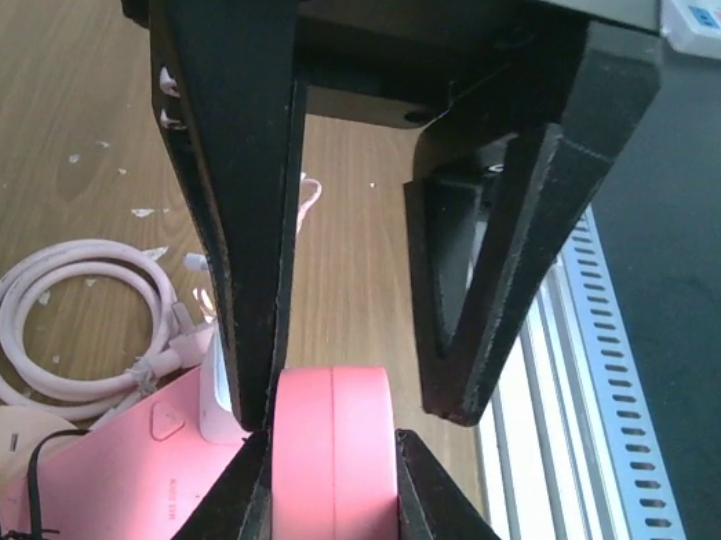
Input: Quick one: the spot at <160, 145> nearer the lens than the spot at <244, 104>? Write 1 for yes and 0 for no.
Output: 0
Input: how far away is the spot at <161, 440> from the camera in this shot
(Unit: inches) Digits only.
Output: 8.7
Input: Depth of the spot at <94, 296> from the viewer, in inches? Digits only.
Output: 12.0
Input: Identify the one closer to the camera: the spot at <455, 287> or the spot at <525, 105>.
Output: spot at <525, 105>
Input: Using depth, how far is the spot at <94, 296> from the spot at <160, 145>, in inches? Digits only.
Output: 5.0
